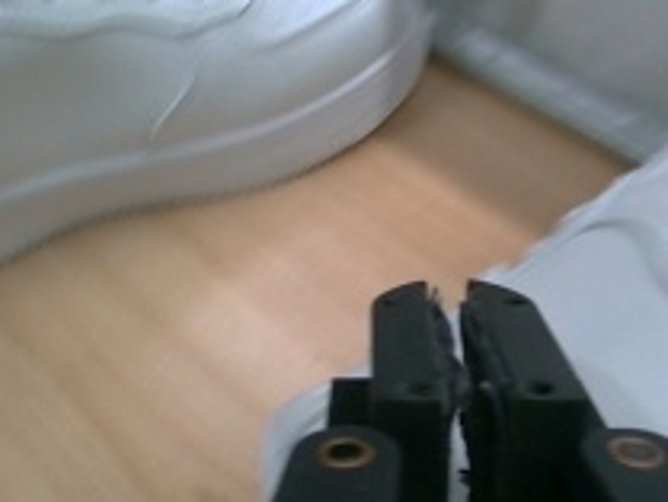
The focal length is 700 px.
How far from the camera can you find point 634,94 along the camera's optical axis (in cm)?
29.9

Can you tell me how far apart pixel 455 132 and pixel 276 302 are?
0.361 ft

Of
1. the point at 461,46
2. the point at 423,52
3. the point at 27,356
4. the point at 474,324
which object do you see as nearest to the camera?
the point at 474,324

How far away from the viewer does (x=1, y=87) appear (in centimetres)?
21.8

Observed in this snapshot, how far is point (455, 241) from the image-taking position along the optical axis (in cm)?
25.7

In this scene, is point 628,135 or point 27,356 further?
point 628,135

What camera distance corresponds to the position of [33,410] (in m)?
0.226

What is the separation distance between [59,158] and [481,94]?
0.573 ft

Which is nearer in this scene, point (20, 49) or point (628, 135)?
point (20, 49)

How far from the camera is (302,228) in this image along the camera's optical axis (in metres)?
0.267

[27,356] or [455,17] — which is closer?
[27,356]

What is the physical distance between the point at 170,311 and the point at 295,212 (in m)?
0.061

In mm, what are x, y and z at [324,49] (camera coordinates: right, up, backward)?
(-3, 73, -259)

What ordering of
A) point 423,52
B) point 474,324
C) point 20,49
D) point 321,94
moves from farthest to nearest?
point 423,52 > point 321,94 > point 20,49 > point 474,324

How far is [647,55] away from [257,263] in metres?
0.205

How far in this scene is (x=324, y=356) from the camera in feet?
0.755

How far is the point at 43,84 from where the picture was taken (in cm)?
22.4

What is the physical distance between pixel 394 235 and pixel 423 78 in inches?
3.69

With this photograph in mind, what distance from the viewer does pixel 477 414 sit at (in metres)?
0.080

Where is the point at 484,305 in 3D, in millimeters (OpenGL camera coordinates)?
(21, -8, -97)

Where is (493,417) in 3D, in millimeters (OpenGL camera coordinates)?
(18, -19, -75)

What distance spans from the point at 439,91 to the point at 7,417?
0.699ft

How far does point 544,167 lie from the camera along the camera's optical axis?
279mm
